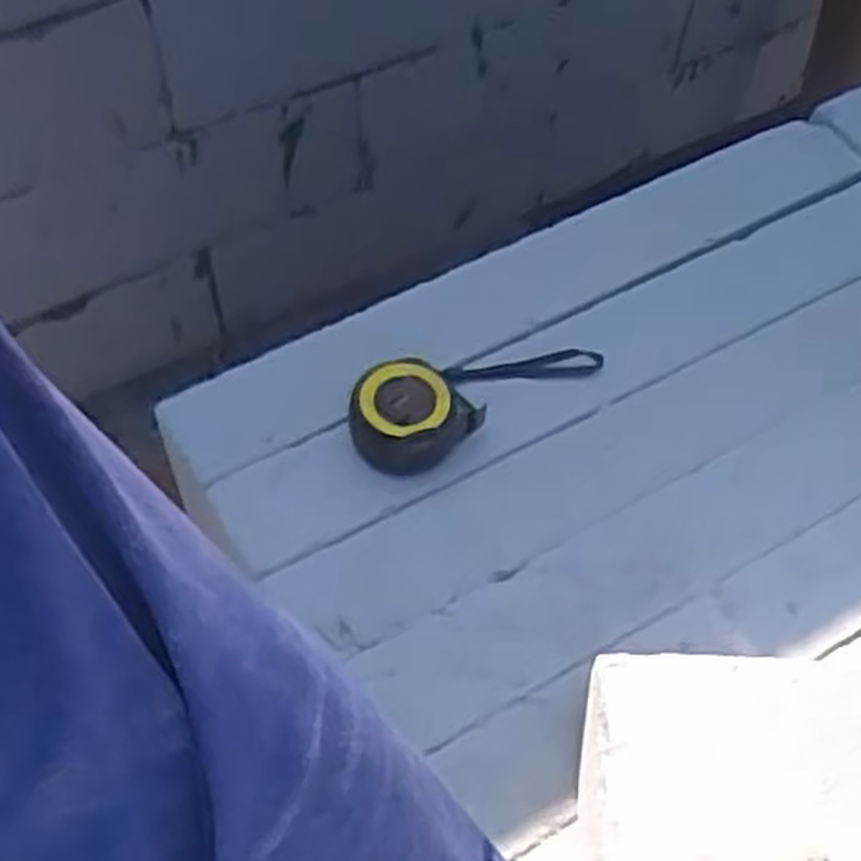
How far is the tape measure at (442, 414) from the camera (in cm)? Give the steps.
Edge pixels: (351, 387), (600, 372)
Physical span ≈ 16.7 cm
Apparent span = √((600 − 351)² + (387 − 372)²) = 249 px
Focal length ≈ 1070 px
Depth = focal length × physical span / apparent span = 1070 × 16.7 / 249 = 71.8 cm
